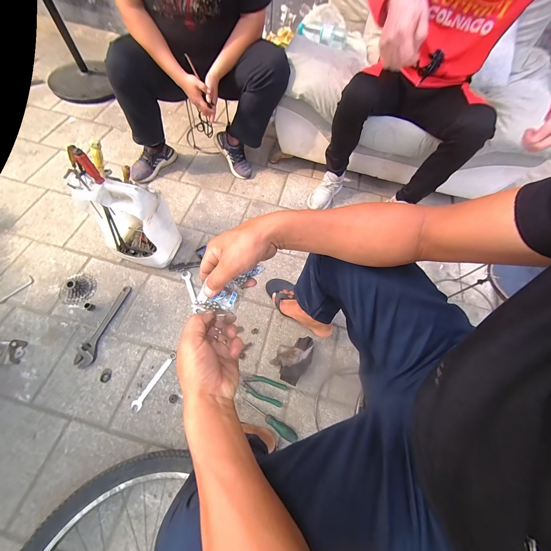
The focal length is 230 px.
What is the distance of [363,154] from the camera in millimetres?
1087

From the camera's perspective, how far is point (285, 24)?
1.746m

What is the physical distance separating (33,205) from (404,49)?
4.928ft

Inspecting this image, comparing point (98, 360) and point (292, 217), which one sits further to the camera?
point (98, 360)

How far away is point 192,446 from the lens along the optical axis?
0.260 m

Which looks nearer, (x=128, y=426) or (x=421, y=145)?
(x=128, y=426)

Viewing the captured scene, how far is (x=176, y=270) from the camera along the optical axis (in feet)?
2.960

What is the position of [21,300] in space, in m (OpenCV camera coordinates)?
(-0.927, 0.092, 0.854)

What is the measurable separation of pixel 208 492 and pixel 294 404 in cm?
53.8

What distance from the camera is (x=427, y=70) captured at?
918 mm

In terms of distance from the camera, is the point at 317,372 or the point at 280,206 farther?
the point at 280,206

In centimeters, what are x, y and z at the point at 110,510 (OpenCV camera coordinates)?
(-42.3, 60.2, 59.9)

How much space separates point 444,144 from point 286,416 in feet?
3.581

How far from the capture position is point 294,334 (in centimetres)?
82.4

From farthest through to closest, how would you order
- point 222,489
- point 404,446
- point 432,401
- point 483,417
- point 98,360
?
1. point 98,360
2. point 404,446
3. point 432,401
4. point 222,489
5. point 483,417

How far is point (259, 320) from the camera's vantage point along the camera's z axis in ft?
2.733

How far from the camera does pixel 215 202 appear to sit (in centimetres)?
107.9

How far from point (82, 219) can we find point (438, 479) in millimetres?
1354

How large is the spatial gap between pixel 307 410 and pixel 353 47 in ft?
5.378

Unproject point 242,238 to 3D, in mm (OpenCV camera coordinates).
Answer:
(-43, -49, 306)

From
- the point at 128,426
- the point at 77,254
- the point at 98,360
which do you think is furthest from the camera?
the point at 77,254

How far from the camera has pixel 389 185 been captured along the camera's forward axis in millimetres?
1224

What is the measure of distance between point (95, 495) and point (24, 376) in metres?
0.452
